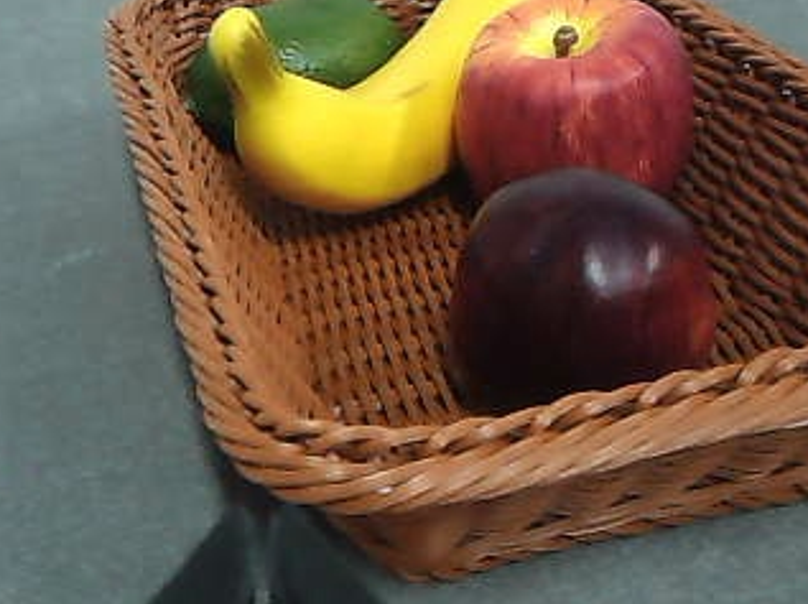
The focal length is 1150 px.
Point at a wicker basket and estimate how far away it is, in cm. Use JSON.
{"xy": [653, 439], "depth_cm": 21.6}
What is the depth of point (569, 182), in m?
0.28
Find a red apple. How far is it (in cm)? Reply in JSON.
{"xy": [574, 90], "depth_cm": 32.3}
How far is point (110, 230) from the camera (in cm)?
42.1
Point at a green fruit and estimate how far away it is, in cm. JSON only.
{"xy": [309, 42], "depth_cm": 40.6}
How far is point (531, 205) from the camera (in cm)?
27.8
